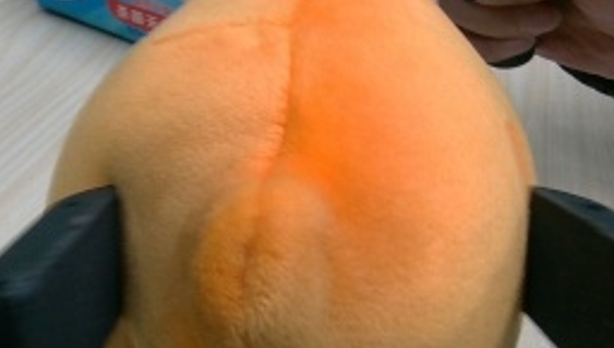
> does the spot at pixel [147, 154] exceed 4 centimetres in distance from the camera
yes
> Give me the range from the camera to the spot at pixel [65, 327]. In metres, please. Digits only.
0.064
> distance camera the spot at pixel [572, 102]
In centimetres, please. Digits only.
35.3
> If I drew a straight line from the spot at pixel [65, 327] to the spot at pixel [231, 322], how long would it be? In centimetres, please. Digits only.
2.1
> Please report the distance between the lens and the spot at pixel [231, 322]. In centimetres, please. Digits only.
6.8
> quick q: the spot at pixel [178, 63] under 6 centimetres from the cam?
no
